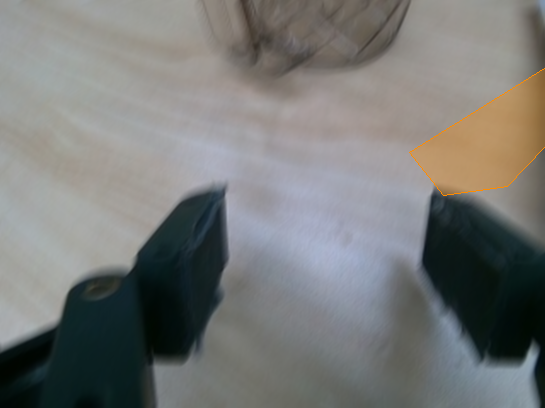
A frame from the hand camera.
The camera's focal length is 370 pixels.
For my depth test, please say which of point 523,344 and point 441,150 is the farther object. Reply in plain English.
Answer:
Point 441,150.
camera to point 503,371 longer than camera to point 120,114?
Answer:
No.
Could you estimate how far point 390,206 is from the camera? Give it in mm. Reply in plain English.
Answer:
It's roughly 122 millimeters from the lens.
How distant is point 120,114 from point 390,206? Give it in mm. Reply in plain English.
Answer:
They're about 111 millimeters apart.
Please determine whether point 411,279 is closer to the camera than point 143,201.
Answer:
Yes.
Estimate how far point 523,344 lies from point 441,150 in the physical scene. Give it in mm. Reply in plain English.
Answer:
80 millimeters
